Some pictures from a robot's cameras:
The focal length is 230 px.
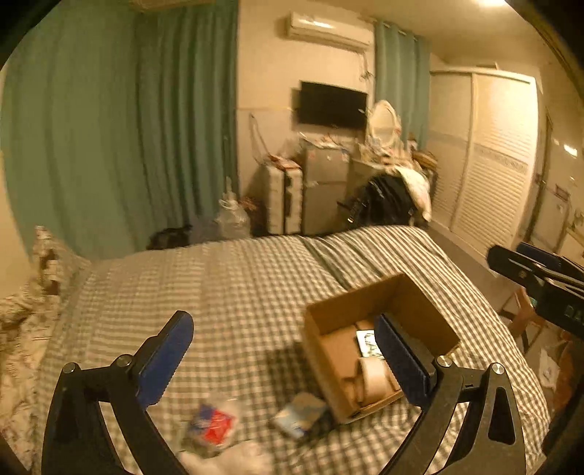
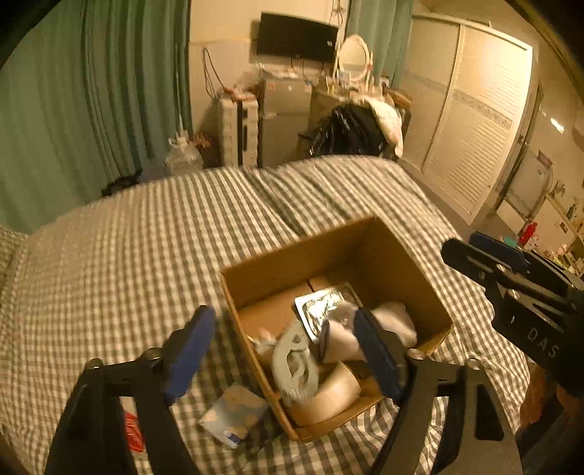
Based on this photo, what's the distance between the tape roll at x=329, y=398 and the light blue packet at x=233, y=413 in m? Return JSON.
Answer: {"answer_m": 0.11}
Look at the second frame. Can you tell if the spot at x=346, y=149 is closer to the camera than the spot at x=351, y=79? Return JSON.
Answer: {"answer": true}
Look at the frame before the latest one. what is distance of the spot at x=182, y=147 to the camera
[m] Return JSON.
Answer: {"answer_m": 1.78}
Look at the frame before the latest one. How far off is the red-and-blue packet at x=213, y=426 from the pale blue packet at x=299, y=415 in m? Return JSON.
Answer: {"answer_m": 0.12}
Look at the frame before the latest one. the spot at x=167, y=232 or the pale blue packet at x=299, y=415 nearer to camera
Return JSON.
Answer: {"answer": "pale blue packet at x=299, y=415"}
